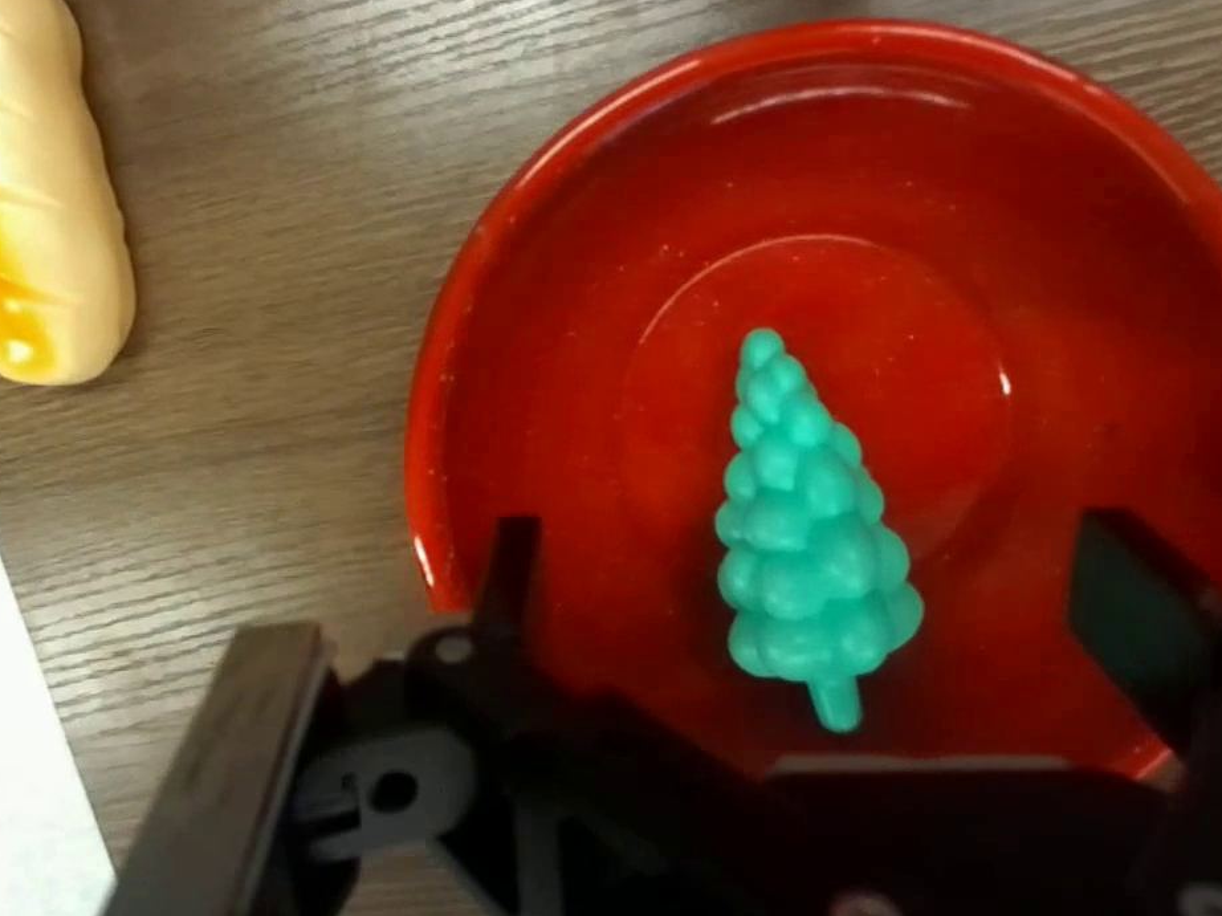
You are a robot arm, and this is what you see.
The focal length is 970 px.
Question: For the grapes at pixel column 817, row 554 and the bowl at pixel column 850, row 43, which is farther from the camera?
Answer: The grapes

